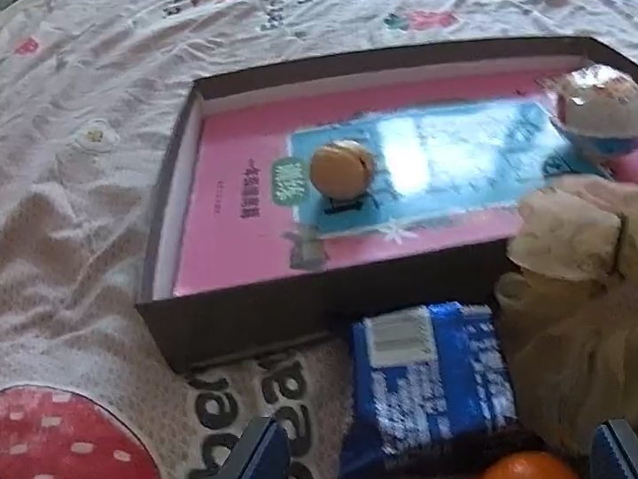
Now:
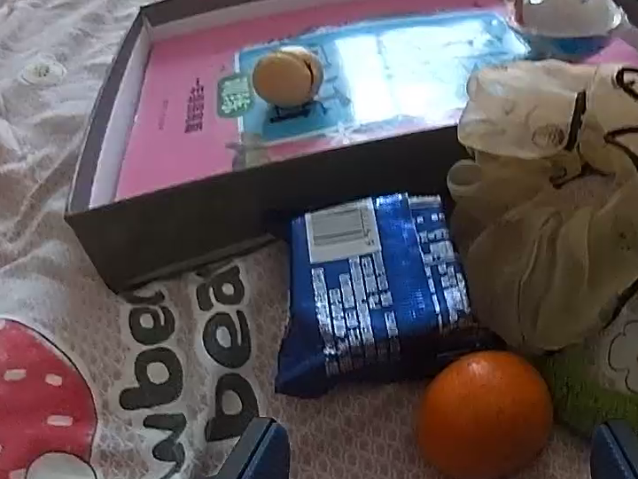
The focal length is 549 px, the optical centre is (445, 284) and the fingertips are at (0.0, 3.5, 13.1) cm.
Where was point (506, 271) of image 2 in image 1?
[549, 380]
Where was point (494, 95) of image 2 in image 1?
[541, 214]
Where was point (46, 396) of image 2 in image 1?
[114, 471]
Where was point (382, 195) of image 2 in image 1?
[436, 303]
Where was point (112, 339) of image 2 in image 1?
[179, 422]
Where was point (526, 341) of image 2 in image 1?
[565, 444]
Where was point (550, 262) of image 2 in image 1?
[589, 375]
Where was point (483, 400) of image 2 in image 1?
out of view
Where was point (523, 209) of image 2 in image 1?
[566, 325]
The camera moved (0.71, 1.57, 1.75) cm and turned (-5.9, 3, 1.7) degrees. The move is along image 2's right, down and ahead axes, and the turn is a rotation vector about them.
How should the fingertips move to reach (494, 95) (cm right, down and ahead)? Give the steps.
In image 1: (541, 214)
Lens distortion: too large to triangulate
Estimated depth ≈ 15.0 cm
Right of the camera ≈ 1.4 cm
Down from the camera ≈ -5.4 cm
Offset = (right, down, depth) - fingertips = (1.4, -5.4, 15.0) - (0.0, 3.5, 13.1) = (1.4, -8.9, 1.9) cm
Between the fingers? no
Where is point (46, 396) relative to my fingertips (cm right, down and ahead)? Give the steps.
In image 1: (114, 471)
Lens distortion: too large to triangulate
Estimated depth ≈ 13.9 cm
Right of the camera ≈ -12.8 cm
Down from the camera ≈ 3.6 cm
Offset = (right, down, depth) - fingertips = (-12.8, 3.6, 13.9) - (0.0, 3.5, 13.1) = (-12.8, 0.1, 0.8) cm
Between the fingers? no
